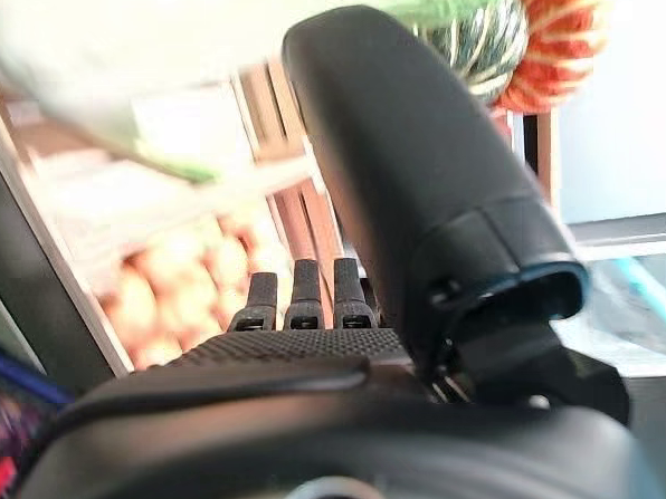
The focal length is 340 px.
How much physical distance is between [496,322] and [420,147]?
33mm

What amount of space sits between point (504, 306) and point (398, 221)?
0.023 metres

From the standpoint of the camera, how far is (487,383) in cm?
5.5

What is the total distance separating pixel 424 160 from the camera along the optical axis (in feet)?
0.197

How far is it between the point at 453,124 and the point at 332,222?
1.677 feet

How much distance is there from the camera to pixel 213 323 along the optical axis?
0.503m

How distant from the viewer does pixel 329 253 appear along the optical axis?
0.605 meters

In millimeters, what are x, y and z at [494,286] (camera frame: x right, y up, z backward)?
(24, -6, -51)

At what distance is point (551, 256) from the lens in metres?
0.052

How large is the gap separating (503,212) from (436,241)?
0.012 m

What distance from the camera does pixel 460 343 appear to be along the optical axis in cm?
5.7

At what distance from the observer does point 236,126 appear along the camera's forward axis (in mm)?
579

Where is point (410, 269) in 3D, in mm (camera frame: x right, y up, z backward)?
(13, -3, -57)

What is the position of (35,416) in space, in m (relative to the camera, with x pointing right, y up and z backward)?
(-0.366, -0.206, -0.427)

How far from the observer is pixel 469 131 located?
63 mm

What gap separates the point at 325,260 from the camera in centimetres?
61.5

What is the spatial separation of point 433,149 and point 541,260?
0.026 meters
